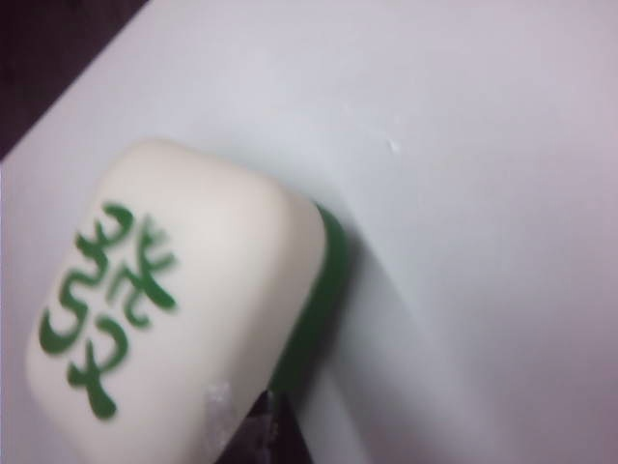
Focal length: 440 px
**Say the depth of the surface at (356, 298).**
It's 16 centimetres away.

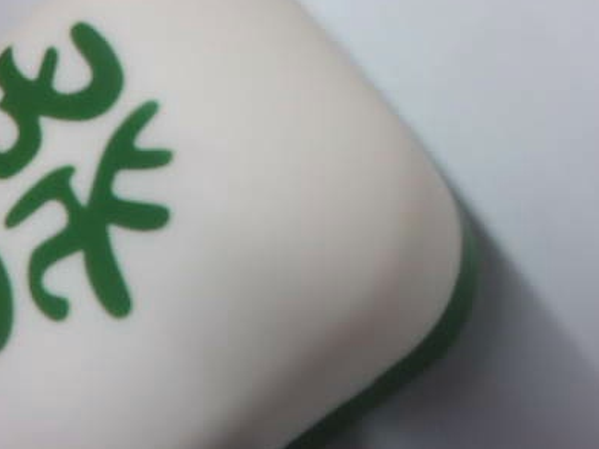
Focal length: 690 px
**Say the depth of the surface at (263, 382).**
It's 9 centimetres away.

